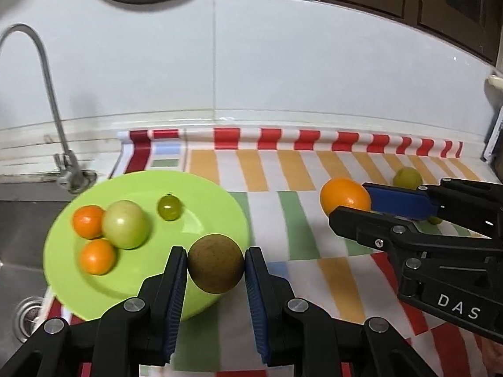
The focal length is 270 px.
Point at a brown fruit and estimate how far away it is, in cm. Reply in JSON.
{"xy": [216, 262], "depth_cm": 11.4}
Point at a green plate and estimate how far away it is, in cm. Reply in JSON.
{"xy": [210, 190], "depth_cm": 32.5}
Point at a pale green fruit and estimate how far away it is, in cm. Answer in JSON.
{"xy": [125, 224], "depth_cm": 24.8}
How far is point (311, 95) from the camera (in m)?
0.404
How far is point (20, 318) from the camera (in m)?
0.380
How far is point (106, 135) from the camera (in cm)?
42.4
